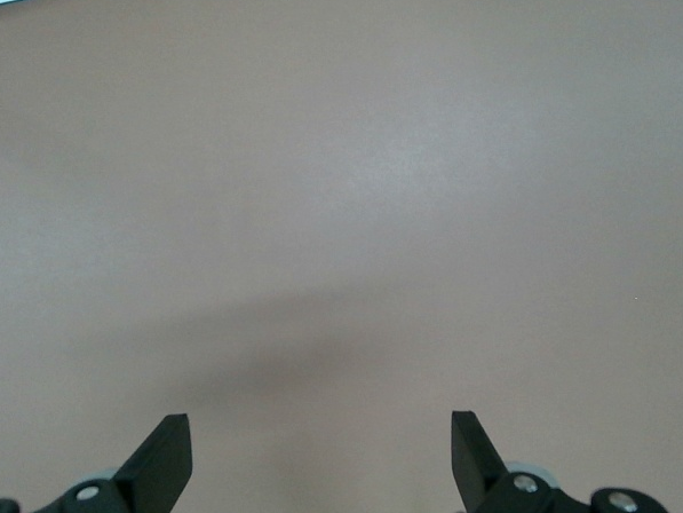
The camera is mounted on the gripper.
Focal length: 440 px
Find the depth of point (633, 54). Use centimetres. 59.7 cm
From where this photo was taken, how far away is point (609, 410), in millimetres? 634 mm
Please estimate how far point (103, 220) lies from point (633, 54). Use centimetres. 78.4 cm
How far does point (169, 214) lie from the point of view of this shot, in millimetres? 644 mm
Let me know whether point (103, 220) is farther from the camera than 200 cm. no
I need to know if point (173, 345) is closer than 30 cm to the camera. no
